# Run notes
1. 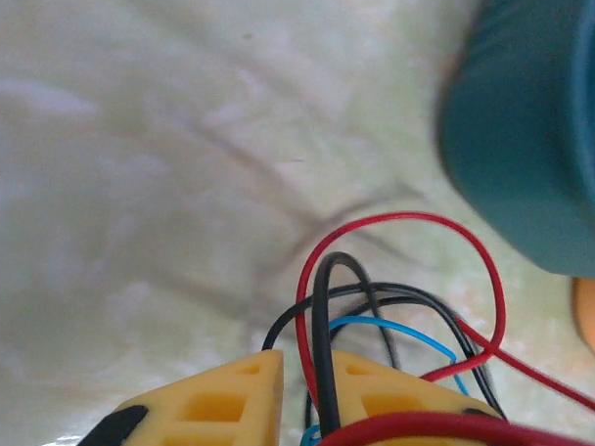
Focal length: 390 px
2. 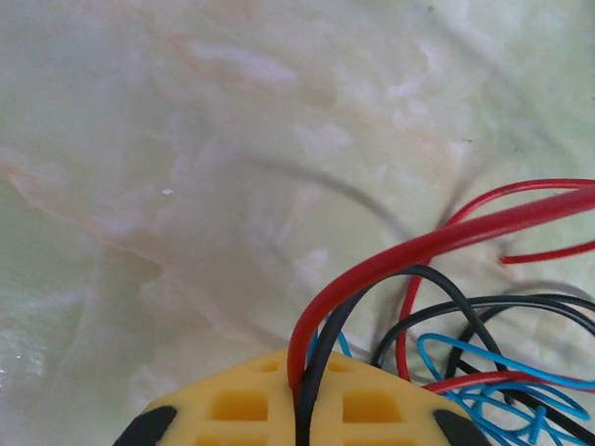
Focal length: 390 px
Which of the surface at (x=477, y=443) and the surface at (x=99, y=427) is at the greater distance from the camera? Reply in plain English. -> The surface at (x=99, y=427).
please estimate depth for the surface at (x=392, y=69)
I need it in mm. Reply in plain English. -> Looks like 125 mm.
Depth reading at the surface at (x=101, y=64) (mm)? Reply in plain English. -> That's 95 mm.
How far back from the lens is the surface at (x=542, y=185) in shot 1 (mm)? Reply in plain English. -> 145 mm from the camera.
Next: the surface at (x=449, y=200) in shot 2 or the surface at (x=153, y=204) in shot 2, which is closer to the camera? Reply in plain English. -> The surface at (x=153, y=204) in shot 2 sits closer.
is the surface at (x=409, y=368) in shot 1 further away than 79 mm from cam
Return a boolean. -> True
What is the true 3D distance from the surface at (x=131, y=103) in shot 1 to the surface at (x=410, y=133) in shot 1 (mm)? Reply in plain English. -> That's roughly 119 mm.
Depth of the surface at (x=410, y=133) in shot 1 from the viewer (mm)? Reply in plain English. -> Maybe 177 mm.
